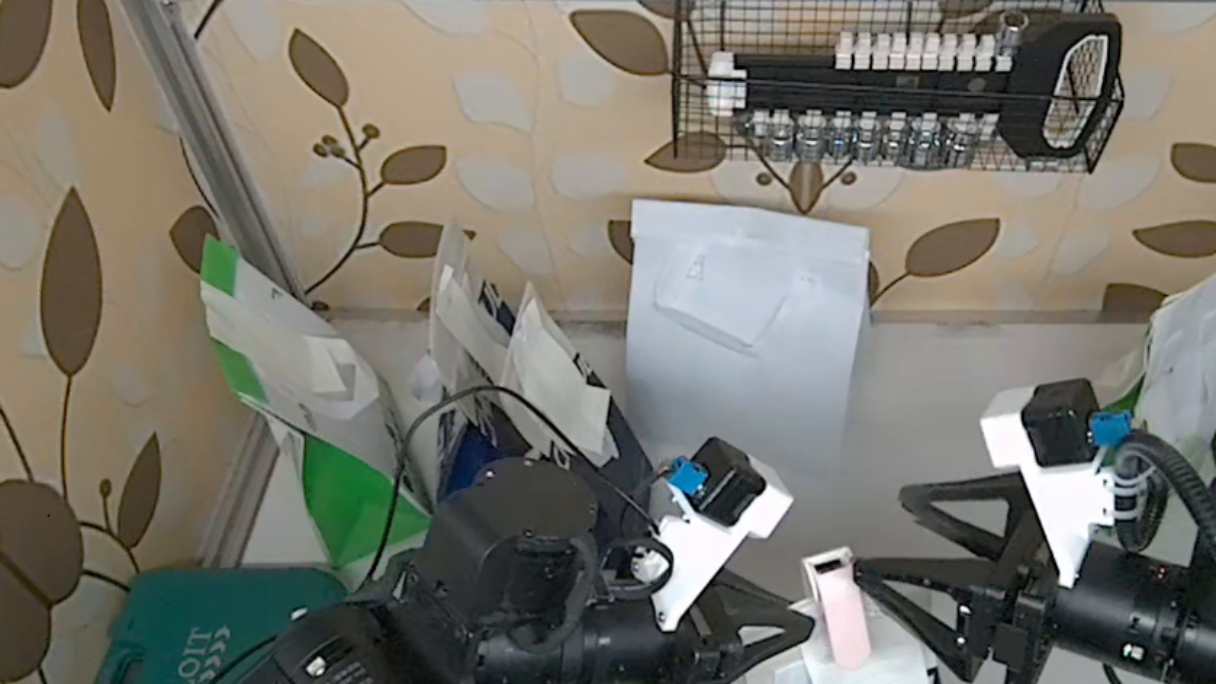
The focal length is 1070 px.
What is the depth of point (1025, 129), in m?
0.884
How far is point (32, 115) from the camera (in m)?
0.841
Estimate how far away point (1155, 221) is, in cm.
115.9
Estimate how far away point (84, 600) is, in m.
0.895
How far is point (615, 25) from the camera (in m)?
0.989
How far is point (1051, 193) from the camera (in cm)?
113.4
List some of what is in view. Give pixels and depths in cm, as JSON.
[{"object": "blue white Cheerful bag", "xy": [470, 339], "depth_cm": 91.7}, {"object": "green tool case", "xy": [182, 635], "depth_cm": 92.4}, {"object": "black socket set holder", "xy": [1039, 82], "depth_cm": 84.8}]
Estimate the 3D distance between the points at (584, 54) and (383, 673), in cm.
71.3
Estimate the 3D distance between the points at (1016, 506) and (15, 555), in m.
0.736
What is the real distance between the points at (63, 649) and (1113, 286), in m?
1.100
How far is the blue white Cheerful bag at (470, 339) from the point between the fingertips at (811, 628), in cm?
45.4
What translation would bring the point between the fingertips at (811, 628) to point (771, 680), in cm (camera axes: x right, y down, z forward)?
-2.3, 3.2, 0.9
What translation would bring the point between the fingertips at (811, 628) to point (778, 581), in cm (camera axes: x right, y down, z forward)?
-2.0, -2.9, -2.0
